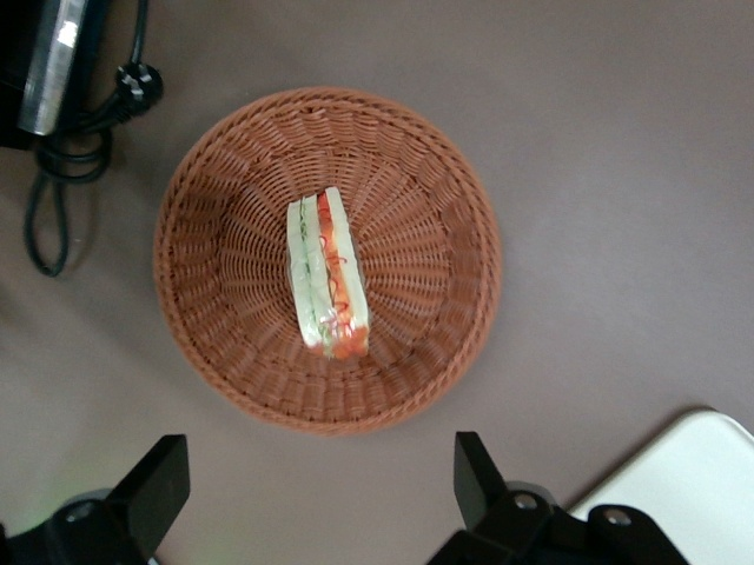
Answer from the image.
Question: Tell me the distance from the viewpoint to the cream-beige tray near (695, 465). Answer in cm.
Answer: It's 43.5 cm away.

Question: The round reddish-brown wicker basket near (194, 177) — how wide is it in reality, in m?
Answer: That'd be about 0.288 m.

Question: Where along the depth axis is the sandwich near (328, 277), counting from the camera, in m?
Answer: 0.332 m or so.

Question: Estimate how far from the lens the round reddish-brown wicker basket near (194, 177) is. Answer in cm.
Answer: 37.2 cm from the camera.

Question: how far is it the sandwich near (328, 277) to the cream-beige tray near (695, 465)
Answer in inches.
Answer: They're about 15.7 in apart.

